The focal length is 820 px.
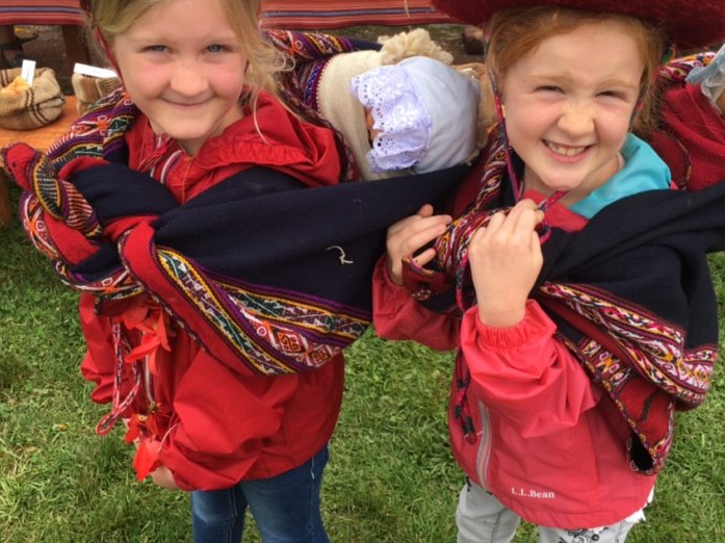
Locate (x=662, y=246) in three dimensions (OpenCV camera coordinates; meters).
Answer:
(0.45, -0.04, 1.22)

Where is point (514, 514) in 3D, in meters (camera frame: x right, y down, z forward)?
(0.32, 0.51, 1.74)

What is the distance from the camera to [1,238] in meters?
3.59

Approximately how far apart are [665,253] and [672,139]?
26cm

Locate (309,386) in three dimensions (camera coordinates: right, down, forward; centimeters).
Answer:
(-10, 22, 154)

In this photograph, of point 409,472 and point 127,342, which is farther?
point 409,472

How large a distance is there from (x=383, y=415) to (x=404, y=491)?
1.05 ft

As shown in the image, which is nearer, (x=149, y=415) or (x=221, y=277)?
(x=221, y=277)

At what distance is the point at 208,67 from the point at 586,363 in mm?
751

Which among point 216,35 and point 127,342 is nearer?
point 216,35

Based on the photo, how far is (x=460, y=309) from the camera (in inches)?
52.5

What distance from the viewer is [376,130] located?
1303 millimetres

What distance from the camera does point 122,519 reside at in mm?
2409

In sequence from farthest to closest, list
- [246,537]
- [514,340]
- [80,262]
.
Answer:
[246,537] → [80,262] → [514,340]

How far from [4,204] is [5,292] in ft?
1.84

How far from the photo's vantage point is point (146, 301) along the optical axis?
144 centimetres

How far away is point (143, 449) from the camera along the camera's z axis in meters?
1.51

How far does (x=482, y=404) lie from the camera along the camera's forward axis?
1513mm

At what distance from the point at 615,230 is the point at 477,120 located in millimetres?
324

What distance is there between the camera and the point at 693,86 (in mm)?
1400

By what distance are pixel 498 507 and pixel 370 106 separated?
2.95 ft

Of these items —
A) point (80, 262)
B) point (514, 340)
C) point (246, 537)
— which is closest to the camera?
point (514, 340)

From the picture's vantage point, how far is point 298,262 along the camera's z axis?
1325mm
